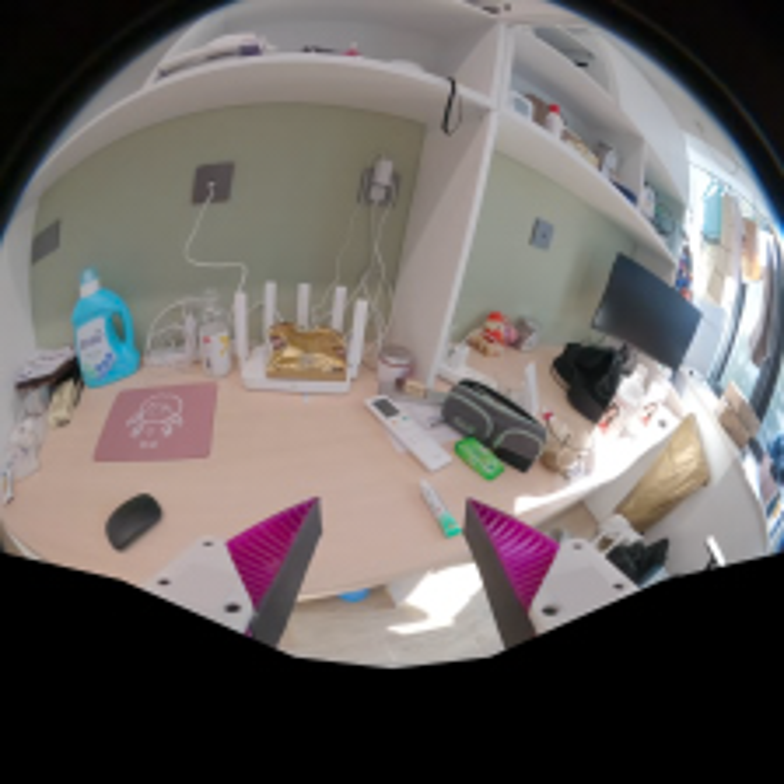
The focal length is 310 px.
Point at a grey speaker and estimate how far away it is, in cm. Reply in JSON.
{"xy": [502, 421], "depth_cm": 49.3}
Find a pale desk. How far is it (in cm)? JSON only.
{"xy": [299, 474], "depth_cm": 43.3}
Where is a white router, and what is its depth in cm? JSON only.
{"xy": [299, 386], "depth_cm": 57.5}
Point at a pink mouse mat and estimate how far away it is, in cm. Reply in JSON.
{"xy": [155, 421], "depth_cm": 43.5}
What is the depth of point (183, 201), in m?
0.436
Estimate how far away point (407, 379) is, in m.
0.641
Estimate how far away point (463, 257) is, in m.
0.498
